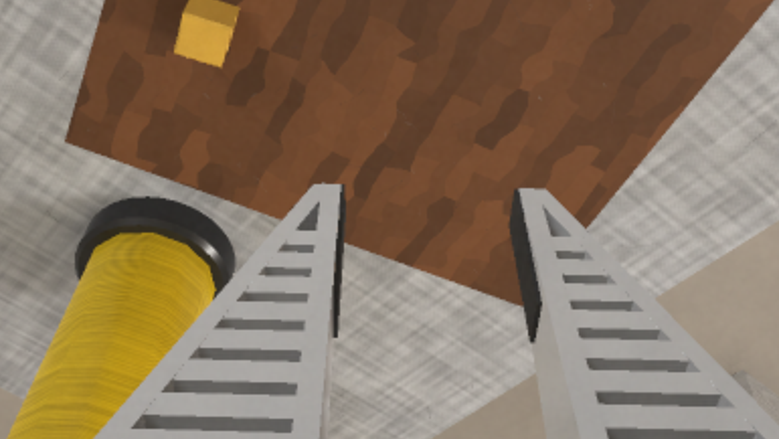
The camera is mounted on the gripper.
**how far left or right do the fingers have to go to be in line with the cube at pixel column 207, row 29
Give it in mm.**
88 mm left.

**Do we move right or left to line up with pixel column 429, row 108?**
I'm going with right.

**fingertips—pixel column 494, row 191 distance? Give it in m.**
I estimate 0.299 m.

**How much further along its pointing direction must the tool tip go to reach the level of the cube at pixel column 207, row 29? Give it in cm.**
Approx. 21.0 cm.

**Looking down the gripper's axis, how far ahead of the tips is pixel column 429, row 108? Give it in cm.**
About 23.0 cm along the axis.

